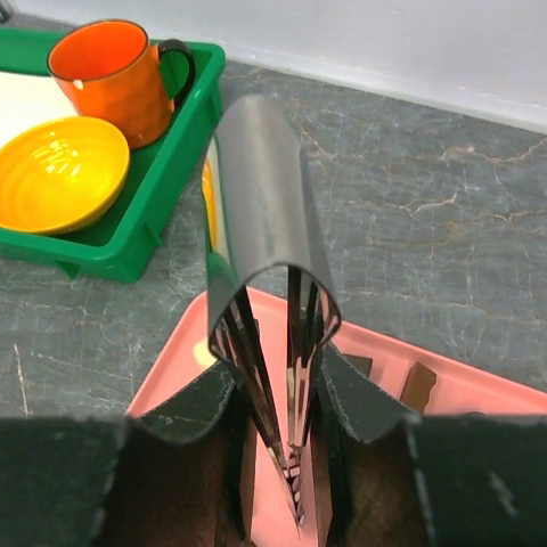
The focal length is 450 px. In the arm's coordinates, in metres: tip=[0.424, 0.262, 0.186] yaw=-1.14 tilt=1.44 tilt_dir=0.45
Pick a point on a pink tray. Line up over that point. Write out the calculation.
Pink tray: at (465, 388)
Spot straight below the gripper: (284, 336)
Gap right in the image ≈ 0.106 m
Gap up in the image ≈ 0.033 m (as if seen from straight overhead; perspective puts the point's pixel below the landing spot)
Image right, in the arm's axes = (cos(yaw), sin(yaw)) = (cos(-1.14), sin(-1.14)) = (0.418, -0.909)
Image up, in the arm's axes = (-sin(yaw), cos(yaw)) = (0.909, 0.418)
Move = gap right × image right + gap up × image up = 0.106 × (0.418, -0.909) + 0.033 × (0.909, 0.418) = (0.074, -0.083) m
Goal = tip + move = (0.424, 0.262) + (0.074, -0.083) = (0.498, 0.179) m
Length of the move = √(0.074² + (-0.083)²) = 0.111 m
Lined up already (within 0.02 m)? 0.111 ≥ 0.02, so no
